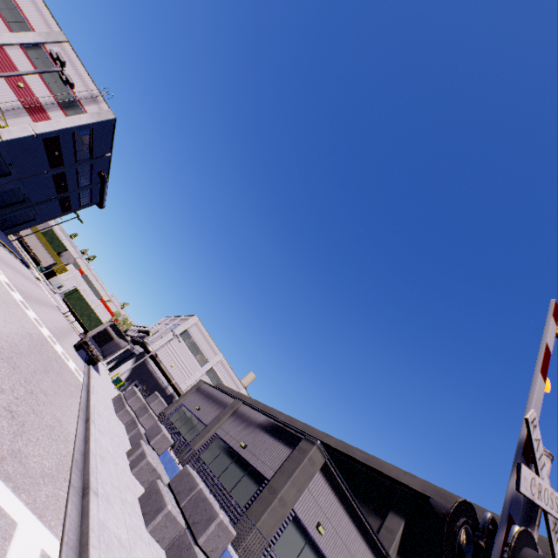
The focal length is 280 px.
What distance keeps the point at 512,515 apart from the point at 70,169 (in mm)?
44927

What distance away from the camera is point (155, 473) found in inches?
490

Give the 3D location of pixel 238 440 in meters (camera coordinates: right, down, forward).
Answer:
(-2.36, 9.41, 16.23)

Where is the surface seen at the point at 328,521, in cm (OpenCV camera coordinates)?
(228, 1124, 1291)

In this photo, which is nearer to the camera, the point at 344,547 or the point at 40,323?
the point at 344,547

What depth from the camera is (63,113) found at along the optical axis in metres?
27.2

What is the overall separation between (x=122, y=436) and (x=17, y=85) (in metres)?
32.1

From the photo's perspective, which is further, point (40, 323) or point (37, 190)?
point (37, 190)

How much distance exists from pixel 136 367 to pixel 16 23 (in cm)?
4060

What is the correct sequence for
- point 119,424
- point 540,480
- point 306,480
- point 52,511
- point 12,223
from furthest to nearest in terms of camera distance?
point 12,223, point 119,424, point 306,480, point 52,511, point 540,480

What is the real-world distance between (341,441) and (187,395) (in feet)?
44.9

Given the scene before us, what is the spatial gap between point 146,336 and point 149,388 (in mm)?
16392

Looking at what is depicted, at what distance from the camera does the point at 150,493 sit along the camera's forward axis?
33.1 ft

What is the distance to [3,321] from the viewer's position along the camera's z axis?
11.3 metres

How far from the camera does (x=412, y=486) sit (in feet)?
53.6

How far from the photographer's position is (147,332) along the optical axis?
55.3m

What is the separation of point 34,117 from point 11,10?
10291 millimetres

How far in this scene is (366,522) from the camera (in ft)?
46.4

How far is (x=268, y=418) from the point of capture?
656 inches

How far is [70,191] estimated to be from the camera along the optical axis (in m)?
39.9

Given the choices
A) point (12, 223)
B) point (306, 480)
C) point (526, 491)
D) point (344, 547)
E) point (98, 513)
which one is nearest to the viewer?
point (526, 491)

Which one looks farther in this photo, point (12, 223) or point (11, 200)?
point (12, 223)

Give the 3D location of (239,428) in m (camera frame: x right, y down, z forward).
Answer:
(-2.45, 9.24, 17.23)
